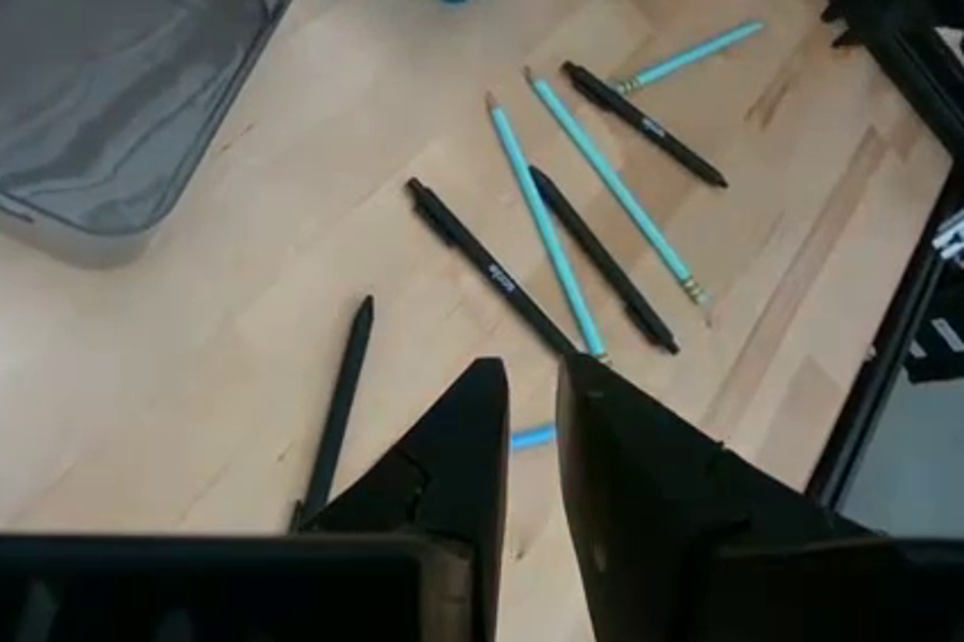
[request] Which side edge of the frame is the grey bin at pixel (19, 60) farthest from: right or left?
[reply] Right.
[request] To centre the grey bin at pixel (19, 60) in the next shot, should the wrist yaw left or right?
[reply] Left.
